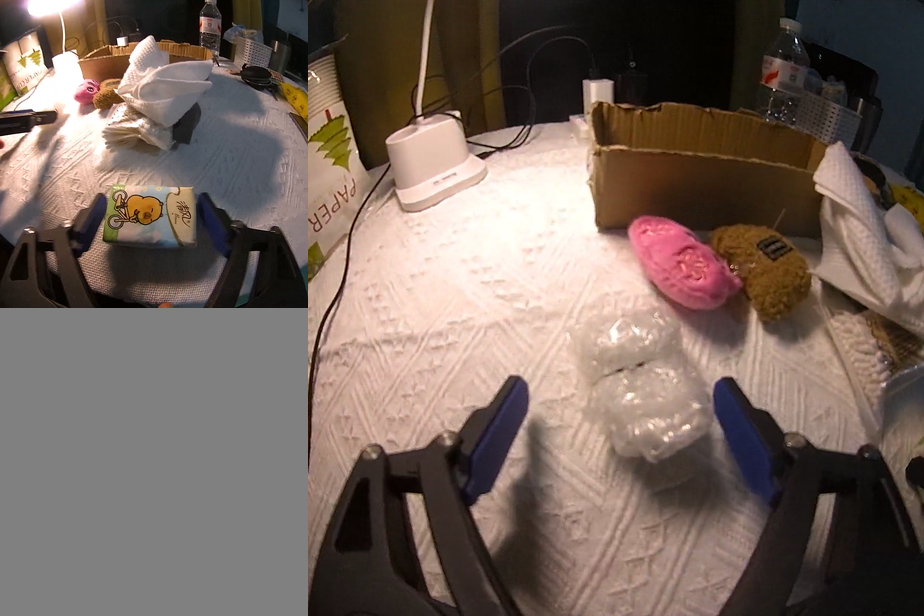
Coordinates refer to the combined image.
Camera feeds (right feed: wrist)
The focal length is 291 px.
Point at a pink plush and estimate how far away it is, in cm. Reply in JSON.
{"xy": [679, 267], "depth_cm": 14.8}
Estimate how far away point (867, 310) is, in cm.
13.0
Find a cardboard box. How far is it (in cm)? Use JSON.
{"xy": [706, 189], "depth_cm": 17.9}
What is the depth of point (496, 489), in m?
0.101
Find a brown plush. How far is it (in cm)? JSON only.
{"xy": [767, 271], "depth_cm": 15.3}
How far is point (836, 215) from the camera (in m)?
0.146
